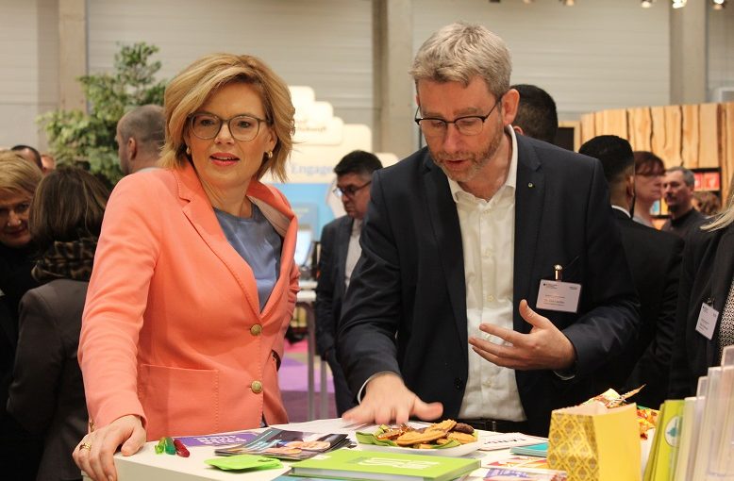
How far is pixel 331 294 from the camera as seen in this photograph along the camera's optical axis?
5531 millimetres

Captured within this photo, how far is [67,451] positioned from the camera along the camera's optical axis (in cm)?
287

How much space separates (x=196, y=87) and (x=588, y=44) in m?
13.2

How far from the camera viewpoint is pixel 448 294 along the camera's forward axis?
235cm

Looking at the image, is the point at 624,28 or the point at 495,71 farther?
the point at 624,28

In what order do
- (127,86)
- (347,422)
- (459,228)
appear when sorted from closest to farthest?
(347,422) < (459,228) < (127,86)

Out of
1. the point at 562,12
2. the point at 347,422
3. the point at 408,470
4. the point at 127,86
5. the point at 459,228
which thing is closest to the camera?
the point at 408,470

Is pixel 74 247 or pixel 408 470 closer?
pixel 408 470

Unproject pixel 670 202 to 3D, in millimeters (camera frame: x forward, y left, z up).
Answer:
(7727, -2489, 314)

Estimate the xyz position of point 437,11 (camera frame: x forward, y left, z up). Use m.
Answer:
(14.11, -1.05, 3.43)

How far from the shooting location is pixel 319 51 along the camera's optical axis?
45.2 feet

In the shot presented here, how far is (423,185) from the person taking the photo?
2.46m

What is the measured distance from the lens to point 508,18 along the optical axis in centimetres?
1427

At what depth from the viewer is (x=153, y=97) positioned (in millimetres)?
10000

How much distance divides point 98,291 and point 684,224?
6.26 metres

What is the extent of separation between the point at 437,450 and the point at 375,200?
0.92 m

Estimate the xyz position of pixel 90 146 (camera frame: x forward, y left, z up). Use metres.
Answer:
(10.10, 2.97, 1.01)

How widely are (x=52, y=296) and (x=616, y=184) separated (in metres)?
2.20

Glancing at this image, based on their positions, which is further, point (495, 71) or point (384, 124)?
point (384, 124)

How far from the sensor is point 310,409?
22.3ft

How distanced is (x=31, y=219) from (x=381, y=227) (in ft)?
4.16

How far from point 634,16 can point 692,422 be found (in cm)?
1425

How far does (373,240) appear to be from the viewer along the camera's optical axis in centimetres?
247
